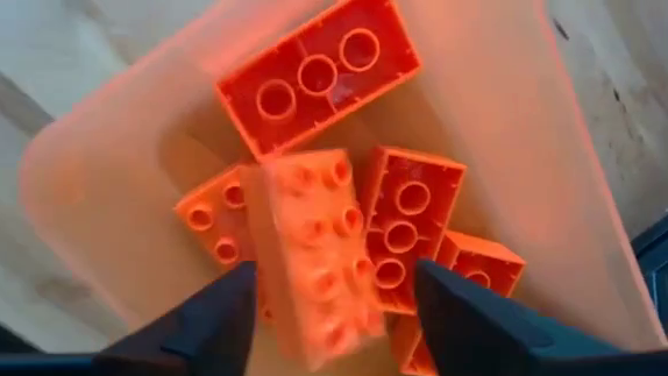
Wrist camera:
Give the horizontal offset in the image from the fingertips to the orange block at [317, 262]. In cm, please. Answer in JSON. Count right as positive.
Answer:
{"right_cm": -0.6}
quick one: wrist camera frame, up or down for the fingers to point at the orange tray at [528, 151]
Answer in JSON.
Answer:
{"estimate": "up"}
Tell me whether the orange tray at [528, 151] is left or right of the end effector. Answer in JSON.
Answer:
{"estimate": "right"}
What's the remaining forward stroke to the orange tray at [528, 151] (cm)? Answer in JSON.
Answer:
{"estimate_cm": 6.7}
